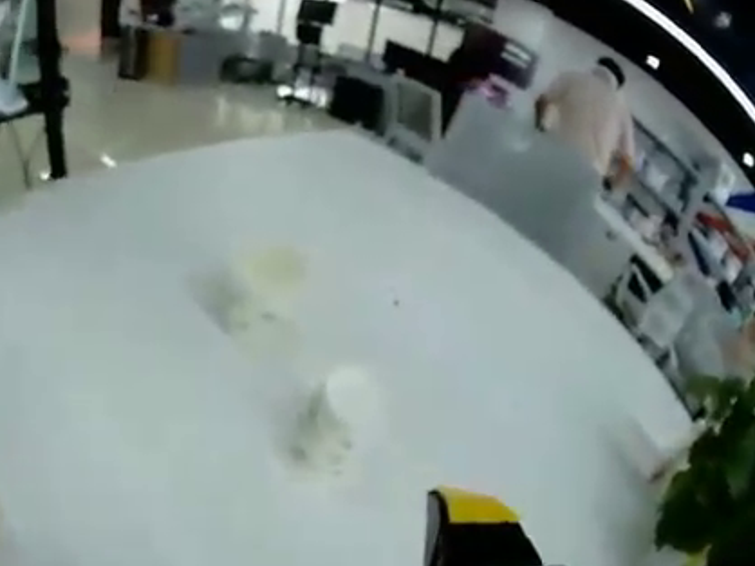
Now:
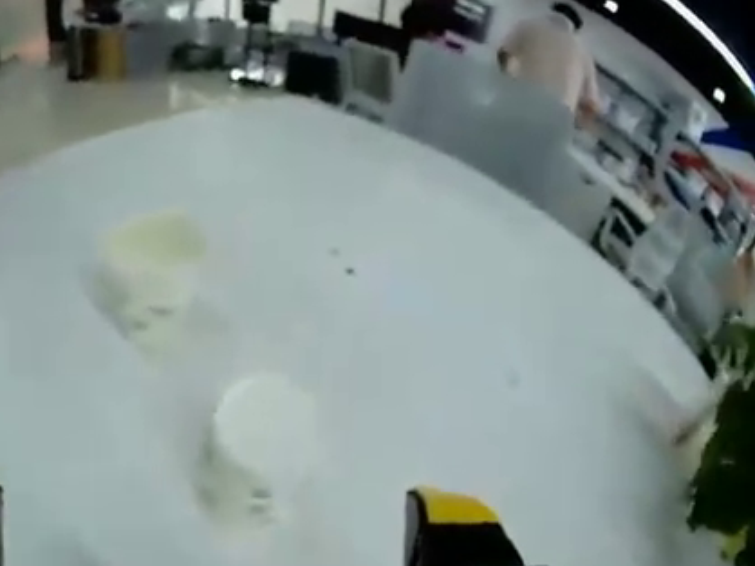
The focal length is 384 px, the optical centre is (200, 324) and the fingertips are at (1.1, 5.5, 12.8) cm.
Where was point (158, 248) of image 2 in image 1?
[272, 270]
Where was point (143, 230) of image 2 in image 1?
[262, 253]
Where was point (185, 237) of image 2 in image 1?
[292, 264]
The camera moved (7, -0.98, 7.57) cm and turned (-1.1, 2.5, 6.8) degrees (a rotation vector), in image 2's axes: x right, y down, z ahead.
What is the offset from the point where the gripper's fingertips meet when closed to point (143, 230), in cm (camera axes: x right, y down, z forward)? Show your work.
Match in image 1: (262, 253)
Lens distortion: small
Corrected for the turn = (262, 253) rotated by (1.1, -2.5, -6.8) degrees = (236, 240)
Parallax in x = 236 − 143 = 93 px
Pixels from centre = 236 − 200 = 36 px
Depth = (focal length × move right − pixels from centre × move ahead) ÷ parallax = (384 × 7 − 36 × 7.57) ÷ 93 = (2688 − 272.52) ÷ 93 = 2415.48 ÷ 93 = 26.0 cm
Right of the camera = (x − centre x) × depth ÷ focal length = (143 − 200) × 26.0 ÷ 384 = -3.9 cm
Down from the camera = (y − centre y) × depth ÷ focal length = (230 − 324) × 26.0 ÷ 384 = -6.4 cm
From the fingertips = (right, down, depth) − fingertips = (-3.9, -6.4, 26.0) − (1.1, 5.5, 12.8) = (-5.0, -11.9, 13.2) cm
Is that point where the fingertips would close? no
